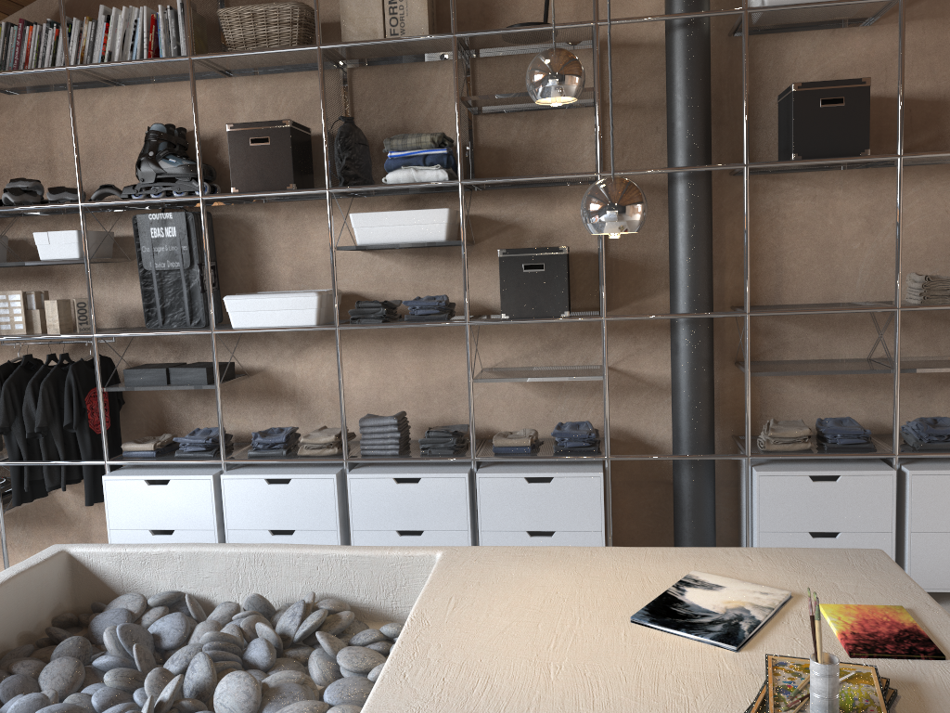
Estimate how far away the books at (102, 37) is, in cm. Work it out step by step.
Edges: (107, 6), (97, 63)
Real span: about 25.7 cm
Apparent span = sqrt((107 - 97)^2 + (63 - 6)^2) = 58 px
Focal length: about 820 px
Distance = focal length * real span / apparent span = 820 * 25.7 / 58 = 363.3 cm
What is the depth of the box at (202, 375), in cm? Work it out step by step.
Edges: (169, 374), (235, 372)
Real span: about 30.4 cm
Apparent span = sqrt((235 - 169)^2 + (374 - 372)^2) = 66 px
Distance = focal length * real span / apparent span = 820 * 30.4 / 66 = 377.7 cm
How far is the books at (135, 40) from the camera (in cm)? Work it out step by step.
Edges: (139, 15), (132, 60)
Real span: about 20.0 cm
Apparent span = sqrt((139 - 132)^2 + (60 - 15)^2) = 46 px
Distance = focal length * real span / apparent span = 820 * 20.0 / 46 = 356.5 cm
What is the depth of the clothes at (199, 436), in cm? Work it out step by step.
Edges: (174, 437), (232, 437)
Real span: about 26.6 cm
Apparent span = 232 - 174 = 58 px
Distance = focal length * real span / apparent span = 820 * 26.6 / 58 = 376.1 cm
